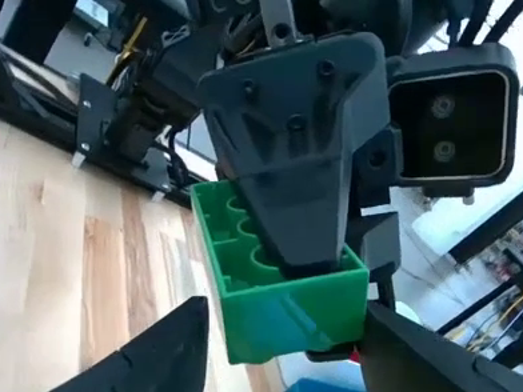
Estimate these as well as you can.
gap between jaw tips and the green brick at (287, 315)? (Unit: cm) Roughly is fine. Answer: 2 cm.
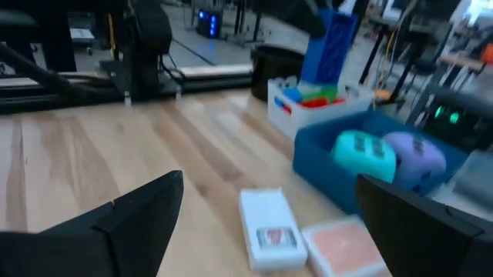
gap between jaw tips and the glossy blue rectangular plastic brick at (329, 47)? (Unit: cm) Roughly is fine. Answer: 16 cm.
